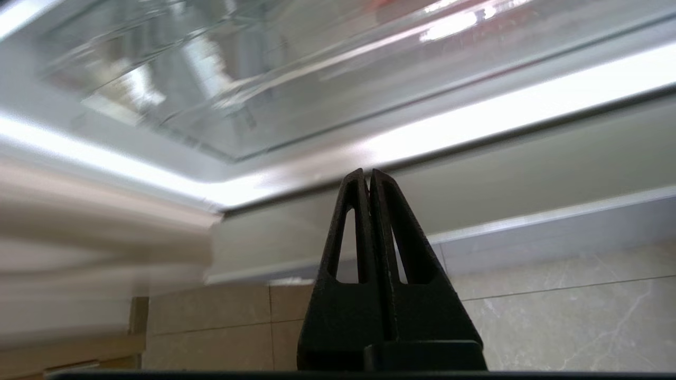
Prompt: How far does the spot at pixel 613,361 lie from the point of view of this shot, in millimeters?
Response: About 767 mm.

